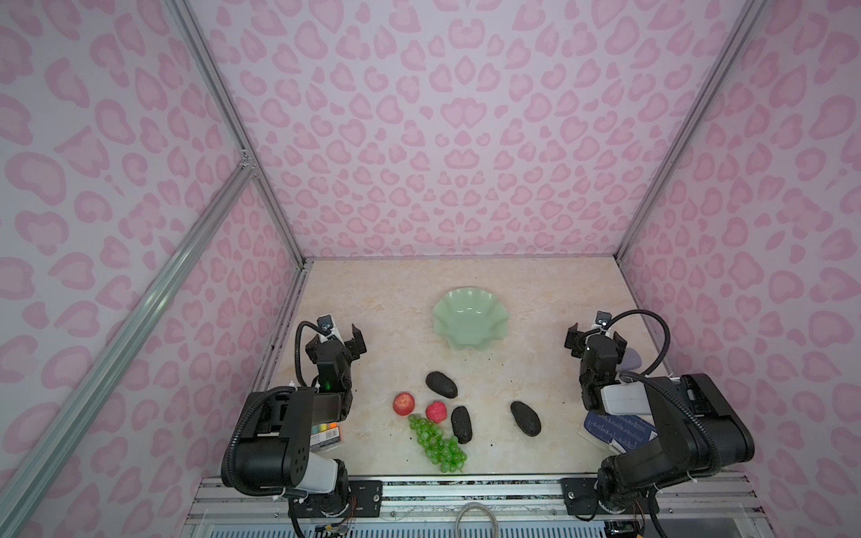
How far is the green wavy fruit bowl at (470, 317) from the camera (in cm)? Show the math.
Edges: (432, 317), (508, 317)
Physical size: about 22.9 cm
Size in the image = 508 - 432 = 76 px
Focal length: about 340 px
Distance = focal length * physical size / size in the image = 340 * 22.9 / 76 = 102.4 cm
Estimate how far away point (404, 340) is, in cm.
102.2
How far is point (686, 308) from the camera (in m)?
0.957
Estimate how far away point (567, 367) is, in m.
0.950
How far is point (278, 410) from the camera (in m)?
0.512
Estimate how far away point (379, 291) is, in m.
1.147
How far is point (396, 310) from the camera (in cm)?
109.4
